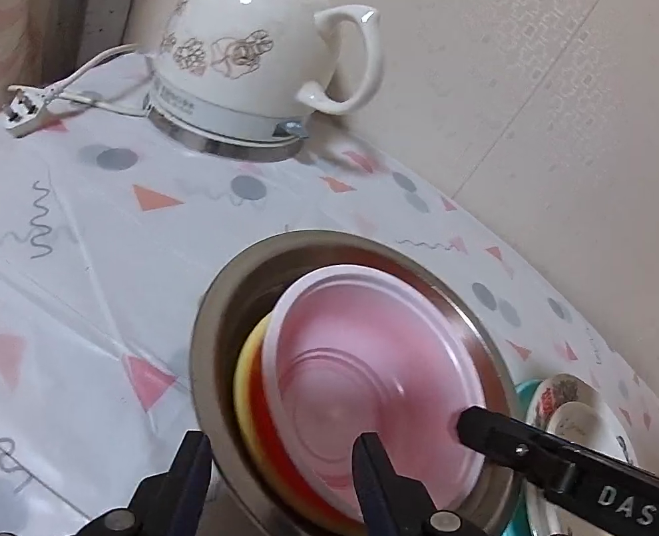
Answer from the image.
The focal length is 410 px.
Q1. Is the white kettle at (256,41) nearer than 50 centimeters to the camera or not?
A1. Yes

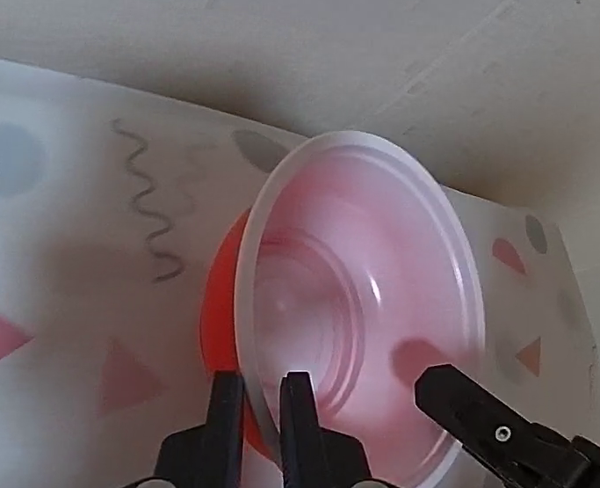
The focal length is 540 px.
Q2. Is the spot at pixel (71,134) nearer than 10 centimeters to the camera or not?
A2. No

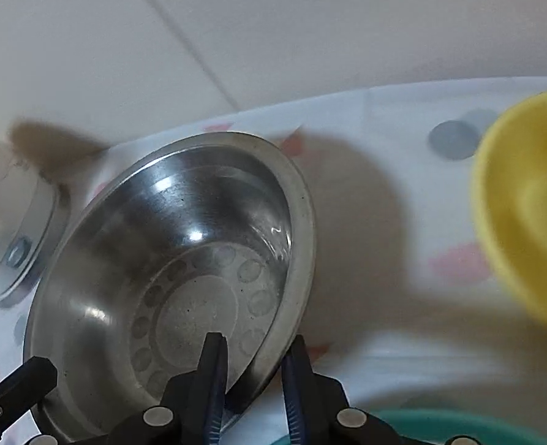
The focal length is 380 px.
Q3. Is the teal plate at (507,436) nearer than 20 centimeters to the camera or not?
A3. Yes

